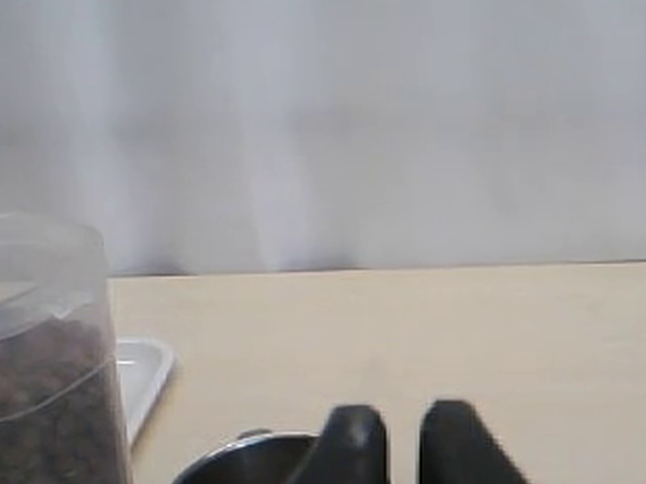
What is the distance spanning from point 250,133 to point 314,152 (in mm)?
46

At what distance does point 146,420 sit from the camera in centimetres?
56.8

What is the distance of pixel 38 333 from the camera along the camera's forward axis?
328 mm

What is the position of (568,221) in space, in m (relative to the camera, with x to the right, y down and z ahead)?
(0.170, -0.014, 0.704)

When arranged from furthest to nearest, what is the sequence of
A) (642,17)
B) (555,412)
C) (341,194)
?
(341,194) > (642,17) > (555,412)

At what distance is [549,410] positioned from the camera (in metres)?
0.546

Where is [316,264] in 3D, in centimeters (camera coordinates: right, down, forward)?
(-0.4, 1.7, 74.3)

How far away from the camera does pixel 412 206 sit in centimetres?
71.3

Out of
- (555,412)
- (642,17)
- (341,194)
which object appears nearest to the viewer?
(555,412)

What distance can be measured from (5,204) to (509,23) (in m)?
0.378

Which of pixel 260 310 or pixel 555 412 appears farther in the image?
pixel 260 310

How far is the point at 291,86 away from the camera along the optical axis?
682mm

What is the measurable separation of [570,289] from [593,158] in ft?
0.293

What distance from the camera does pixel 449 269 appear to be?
2.366ft

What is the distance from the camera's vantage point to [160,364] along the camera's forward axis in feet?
1.998

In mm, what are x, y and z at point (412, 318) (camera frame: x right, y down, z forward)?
(58, 49, 656)

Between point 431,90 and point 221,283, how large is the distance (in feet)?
0.660

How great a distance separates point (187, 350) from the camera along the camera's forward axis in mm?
641

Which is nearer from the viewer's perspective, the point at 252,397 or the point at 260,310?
the point at 252,397

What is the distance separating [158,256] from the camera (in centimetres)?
75.3

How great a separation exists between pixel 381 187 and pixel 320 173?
0.141 ft

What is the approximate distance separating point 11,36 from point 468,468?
64.9cm

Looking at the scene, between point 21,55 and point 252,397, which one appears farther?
point 21,55
